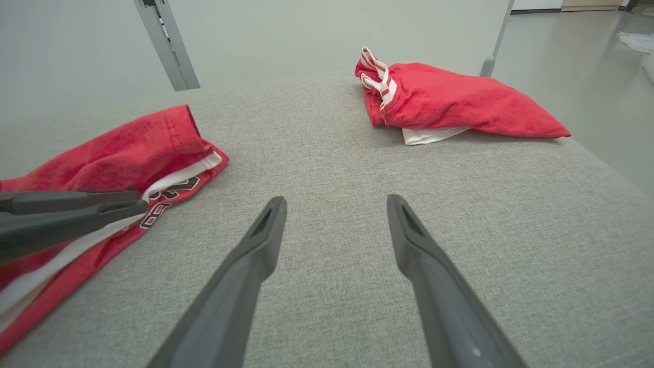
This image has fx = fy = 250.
I want to know how far the spot at (500, 105) is from the camera.
=> 262 mm
Locate any garment with one point. Answer "NOT_FOUND" if you can't see it.
=> (127, 148)
I need the actual distance from the spot at (276, 159) to the spot at (342, 206), not the on-screen one.
=> 86 mm
